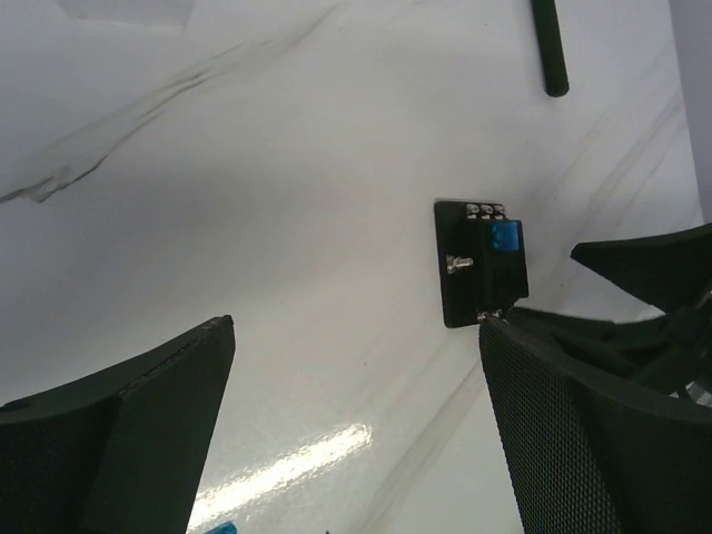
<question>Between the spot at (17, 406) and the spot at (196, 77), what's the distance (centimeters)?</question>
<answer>About 17.8 centimeters</answer>
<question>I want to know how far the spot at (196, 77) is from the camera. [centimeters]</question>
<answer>About 20.8 centimeters</answer>
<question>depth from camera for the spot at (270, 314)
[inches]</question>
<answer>About 8.7 inches</answer>
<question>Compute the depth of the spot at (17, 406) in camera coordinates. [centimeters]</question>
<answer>About 7.4 centimeters</answer>
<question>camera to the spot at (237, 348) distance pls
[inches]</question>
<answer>About 8.3 inches</answer>
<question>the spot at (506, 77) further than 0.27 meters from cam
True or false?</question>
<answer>True</answer>
